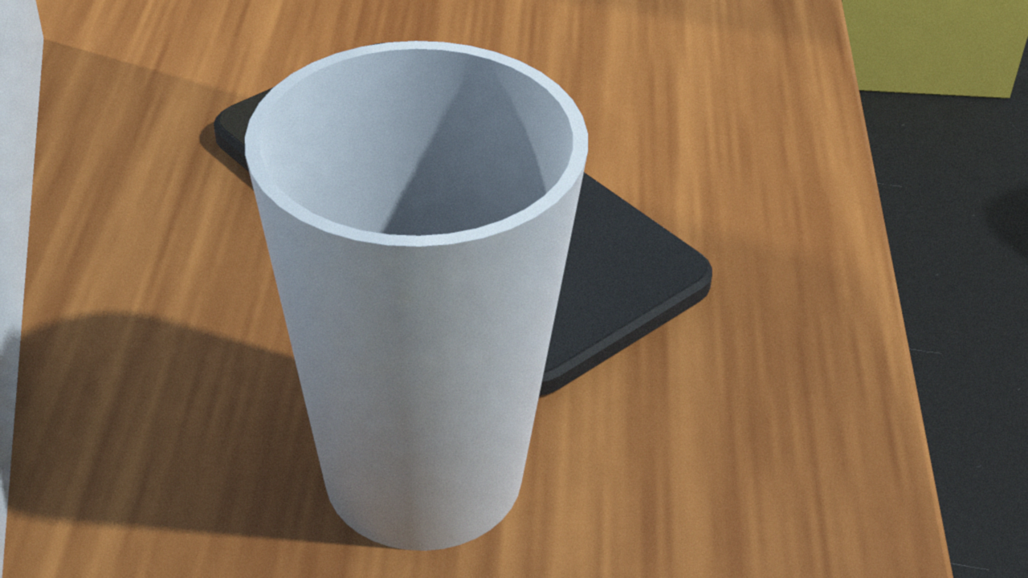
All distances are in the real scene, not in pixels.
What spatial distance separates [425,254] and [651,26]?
0.267 m

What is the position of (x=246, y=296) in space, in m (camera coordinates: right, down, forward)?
(-0.074, 0.002, 0.426)

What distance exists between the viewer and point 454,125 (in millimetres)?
346

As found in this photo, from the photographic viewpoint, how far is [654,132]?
48.8cm

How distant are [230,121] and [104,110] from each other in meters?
0.046

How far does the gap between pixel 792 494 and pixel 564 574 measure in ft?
0.202

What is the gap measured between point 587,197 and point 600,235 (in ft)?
0.056

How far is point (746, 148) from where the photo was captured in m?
0.483

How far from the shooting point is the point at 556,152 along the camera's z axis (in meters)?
0.327

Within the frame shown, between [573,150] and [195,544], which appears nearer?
[573,150]

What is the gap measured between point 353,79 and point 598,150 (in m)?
0.157

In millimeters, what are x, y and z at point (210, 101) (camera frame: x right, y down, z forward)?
(-97, -60, 494)

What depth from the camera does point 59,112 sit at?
19.19 inches

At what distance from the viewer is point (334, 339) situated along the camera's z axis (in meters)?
0.313

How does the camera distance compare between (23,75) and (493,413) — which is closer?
(493,413)

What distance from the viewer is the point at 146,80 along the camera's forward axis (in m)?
0.502

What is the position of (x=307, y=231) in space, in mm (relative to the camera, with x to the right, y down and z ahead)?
(-39, -11, 293)

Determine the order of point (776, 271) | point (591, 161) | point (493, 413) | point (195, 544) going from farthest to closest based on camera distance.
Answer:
point (591, 161) → point (776, 271) → point (195, 544) → point (493, 413)

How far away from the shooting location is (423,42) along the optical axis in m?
0.337

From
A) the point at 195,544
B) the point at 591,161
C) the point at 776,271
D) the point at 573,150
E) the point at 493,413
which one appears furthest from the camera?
the point at 591,161

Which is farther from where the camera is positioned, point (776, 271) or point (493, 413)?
point (776, 271)

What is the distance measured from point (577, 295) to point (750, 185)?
82mm

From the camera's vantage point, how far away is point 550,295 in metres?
0.322
